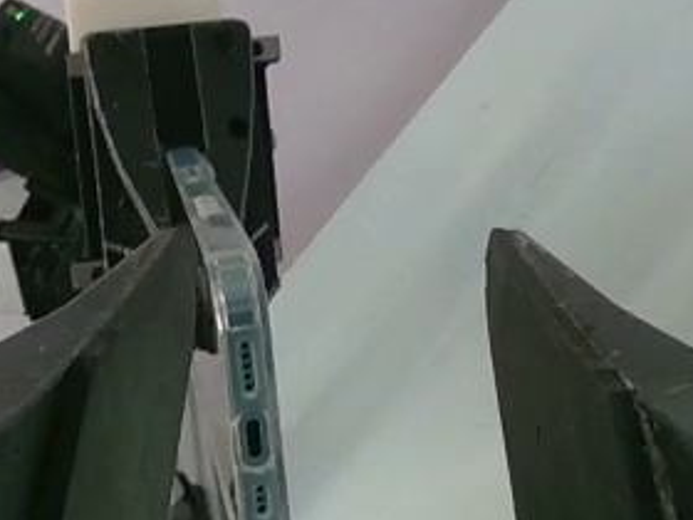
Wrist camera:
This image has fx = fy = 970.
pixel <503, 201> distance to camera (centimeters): 68.8
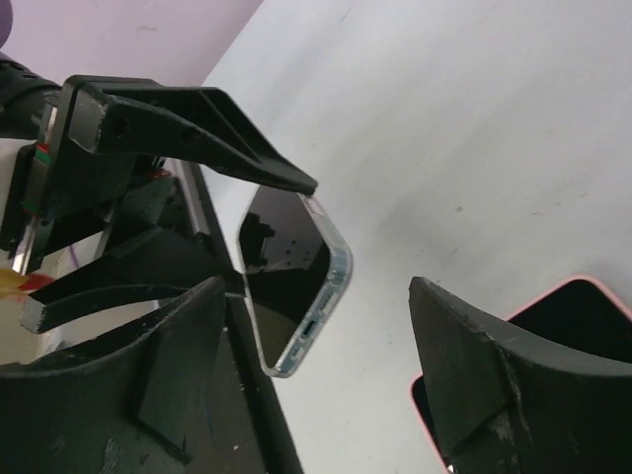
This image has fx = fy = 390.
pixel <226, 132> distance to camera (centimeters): 20.4
